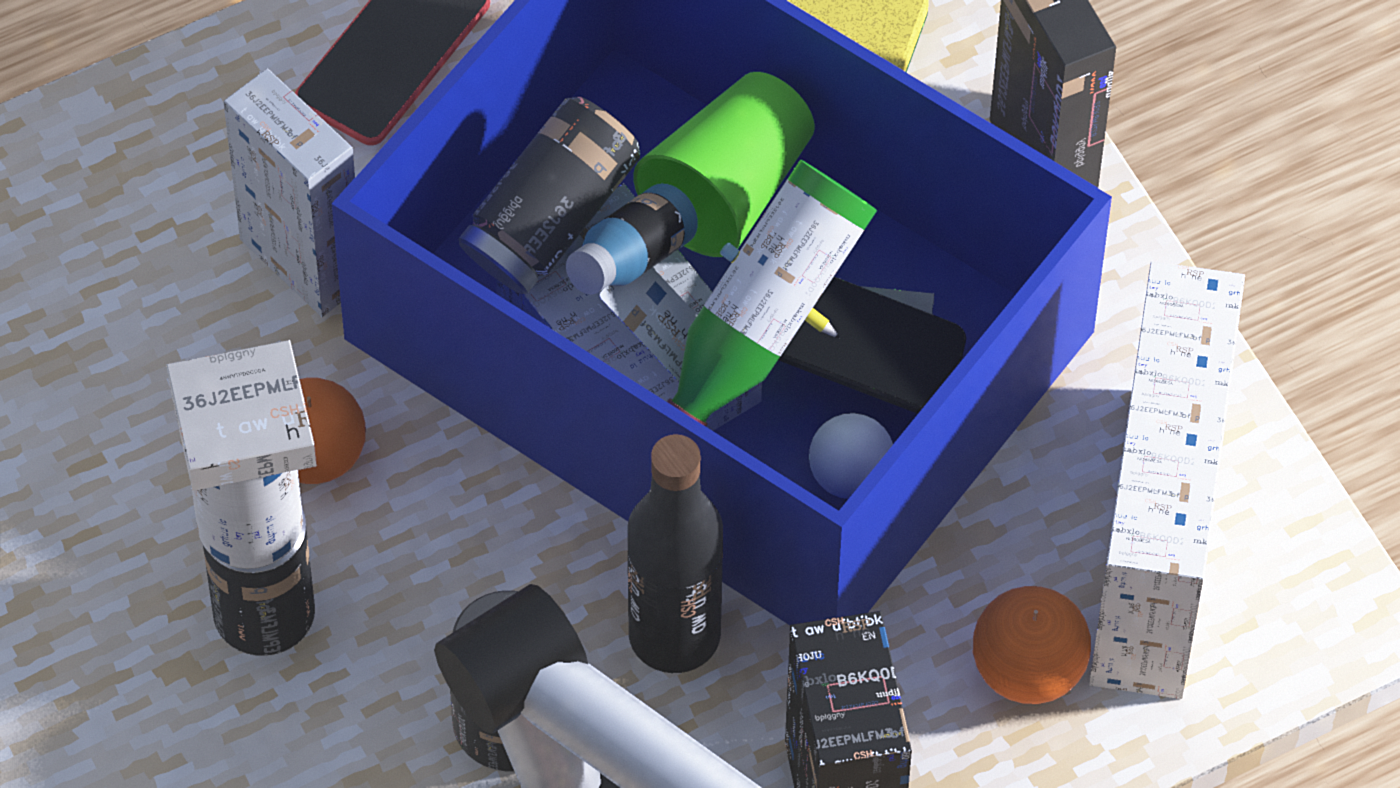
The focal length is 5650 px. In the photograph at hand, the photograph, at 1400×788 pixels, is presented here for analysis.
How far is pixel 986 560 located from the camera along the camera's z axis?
3681 millimetres

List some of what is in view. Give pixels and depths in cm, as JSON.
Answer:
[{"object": "card", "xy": [653, 317], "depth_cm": 365.5}, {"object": "ball", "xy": [847, 452], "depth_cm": 365.7}]

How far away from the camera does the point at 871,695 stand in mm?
3447

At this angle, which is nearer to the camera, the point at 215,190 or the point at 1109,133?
the point at 215,190

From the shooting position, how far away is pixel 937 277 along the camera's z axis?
149.04 inches

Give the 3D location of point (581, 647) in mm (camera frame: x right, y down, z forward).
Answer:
(-70, 150, 3343)

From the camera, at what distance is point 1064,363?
374.6 cm

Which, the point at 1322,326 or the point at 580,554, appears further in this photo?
the point at 1322,326

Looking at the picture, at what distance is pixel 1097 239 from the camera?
143.62 inches

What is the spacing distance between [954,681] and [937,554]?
0.307 ft

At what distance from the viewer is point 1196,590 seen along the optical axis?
137.92 inches

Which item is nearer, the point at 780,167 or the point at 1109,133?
the point at 780,167

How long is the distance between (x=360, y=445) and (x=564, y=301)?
0.538ft

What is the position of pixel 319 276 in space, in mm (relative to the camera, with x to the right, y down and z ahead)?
(-251, -77, 3725)

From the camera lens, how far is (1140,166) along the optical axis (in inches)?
180.32

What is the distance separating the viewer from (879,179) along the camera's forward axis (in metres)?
3.779

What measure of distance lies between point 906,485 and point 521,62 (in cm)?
40.9

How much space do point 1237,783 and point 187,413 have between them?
117.3cm
